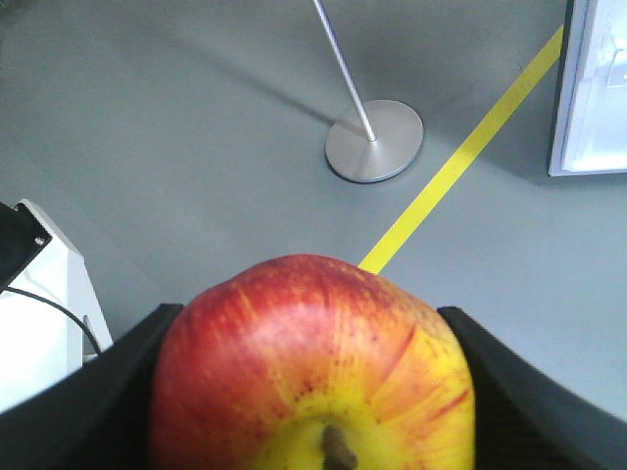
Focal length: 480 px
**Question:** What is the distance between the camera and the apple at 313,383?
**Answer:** 0.09m from the camera.

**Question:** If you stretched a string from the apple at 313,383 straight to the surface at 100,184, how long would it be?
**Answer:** About 1.77m apart.

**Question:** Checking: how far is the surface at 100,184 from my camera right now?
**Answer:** It's 1.70m away.

